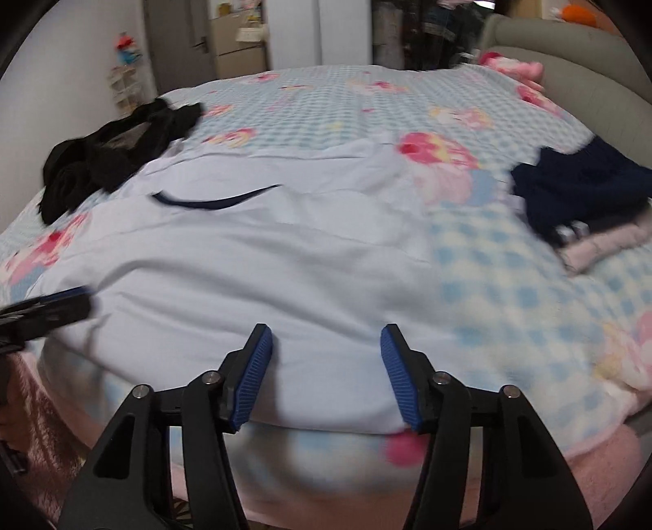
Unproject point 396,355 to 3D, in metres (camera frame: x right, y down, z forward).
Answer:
(0.029, 0.036, 0.094)

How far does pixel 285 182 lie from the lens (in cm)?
23.3

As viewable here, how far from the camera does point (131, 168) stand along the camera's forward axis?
12.01 inches

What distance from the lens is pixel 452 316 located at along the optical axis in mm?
126

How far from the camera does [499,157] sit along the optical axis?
0.304 m

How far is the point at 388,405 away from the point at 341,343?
0.040 meters

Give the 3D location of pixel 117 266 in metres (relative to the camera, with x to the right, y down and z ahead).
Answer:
(-0.167, 0.001, 0.152)

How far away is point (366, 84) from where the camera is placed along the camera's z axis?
2.220ft

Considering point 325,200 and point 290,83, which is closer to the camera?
point 325,200

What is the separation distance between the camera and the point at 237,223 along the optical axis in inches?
7.13

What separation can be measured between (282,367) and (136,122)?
0.823m

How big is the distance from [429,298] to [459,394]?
2.91 inches

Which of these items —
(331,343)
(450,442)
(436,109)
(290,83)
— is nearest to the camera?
(450,442)

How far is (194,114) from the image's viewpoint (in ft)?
1.677

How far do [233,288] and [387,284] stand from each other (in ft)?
0.299

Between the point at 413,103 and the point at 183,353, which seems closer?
the point at 183,353

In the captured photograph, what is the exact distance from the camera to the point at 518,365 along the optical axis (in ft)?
0.330

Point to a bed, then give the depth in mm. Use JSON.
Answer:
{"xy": [326, 105], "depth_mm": 493}

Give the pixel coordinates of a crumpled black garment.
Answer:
(110,164)
